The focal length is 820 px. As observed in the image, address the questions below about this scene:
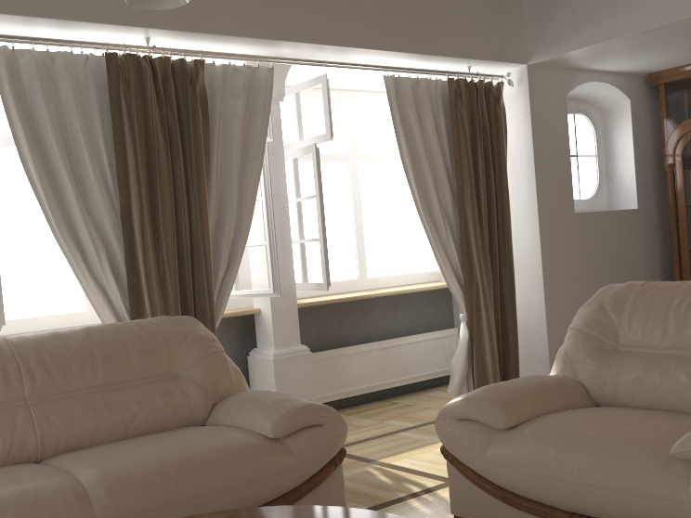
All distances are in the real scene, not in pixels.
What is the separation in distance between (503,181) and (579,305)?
44.4 inches

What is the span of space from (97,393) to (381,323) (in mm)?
3166

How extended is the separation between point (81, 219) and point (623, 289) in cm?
250

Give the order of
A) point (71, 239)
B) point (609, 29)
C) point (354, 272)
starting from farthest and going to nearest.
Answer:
1. point (354, 272)
2. point (609, 29)
3. point (71, 239)

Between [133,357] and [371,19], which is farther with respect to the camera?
[371,19]

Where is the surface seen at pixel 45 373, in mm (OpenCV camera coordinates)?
(-1153, 440, 3106)

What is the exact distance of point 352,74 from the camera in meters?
5.63

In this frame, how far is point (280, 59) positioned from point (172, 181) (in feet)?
3.26

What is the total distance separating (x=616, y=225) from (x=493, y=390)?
3.73 metres

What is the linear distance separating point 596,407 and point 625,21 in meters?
3.08

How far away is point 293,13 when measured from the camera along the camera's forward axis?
15.1 ft

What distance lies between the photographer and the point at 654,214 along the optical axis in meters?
6.74

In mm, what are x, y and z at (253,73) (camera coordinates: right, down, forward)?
(-523, -1045, 4661)

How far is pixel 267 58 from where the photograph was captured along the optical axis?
15.2 feet

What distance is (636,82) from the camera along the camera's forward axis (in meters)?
6.66

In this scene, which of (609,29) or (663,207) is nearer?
(609,29)

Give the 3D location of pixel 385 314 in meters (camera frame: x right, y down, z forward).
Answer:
(0.30, 0.41, 6.13)

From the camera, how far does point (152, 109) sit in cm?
415

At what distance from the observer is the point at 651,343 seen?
310 cm

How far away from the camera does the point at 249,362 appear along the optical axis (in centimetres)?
523

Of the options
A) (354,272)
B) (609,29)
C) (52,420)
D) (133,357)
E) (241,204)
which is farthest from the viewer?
(354,272)

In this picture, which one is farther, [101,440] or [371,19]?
[371,19]

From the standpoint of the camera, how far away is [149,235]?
4120 mm
